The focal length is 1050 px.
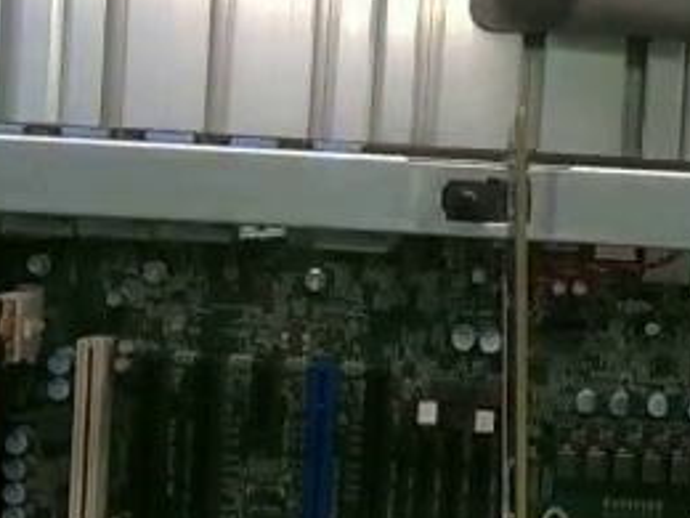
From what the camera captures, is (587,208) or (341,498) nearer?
(587,208)

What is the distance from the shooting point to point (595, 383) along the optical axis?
0.376 meters

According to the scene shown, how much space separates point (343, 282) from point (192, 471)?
0.088m

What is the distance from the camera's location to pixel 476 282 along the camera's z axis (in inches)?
14.60

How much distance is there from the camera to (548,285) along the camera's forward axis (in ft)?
1.228

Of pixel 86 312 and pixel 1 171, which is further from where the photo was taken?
pixel 86 312

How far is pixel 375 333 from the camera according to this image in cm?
38.5

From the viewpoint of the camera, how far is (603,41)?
0.388 m

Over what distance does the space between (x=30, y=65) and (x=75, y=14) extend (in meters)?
0.025

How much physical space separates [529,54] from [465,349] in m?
0.113

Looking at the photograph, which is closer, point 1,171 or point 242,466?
point 1,171

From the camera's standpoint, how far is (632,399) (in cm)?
37.5

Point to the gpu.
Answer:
(524, 389)

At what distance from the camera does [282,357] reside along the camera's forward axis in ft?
1.273

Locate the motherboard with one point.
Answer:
[290,439]

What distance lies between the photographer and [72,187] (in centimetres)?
23.8

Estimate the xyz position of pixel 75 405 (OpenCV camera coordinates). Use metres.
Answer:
(-0.095, 0.052, 0.385)

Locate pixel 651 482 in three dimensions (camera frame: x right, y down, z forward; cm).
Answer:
(11.2, 8.2, 37.2)
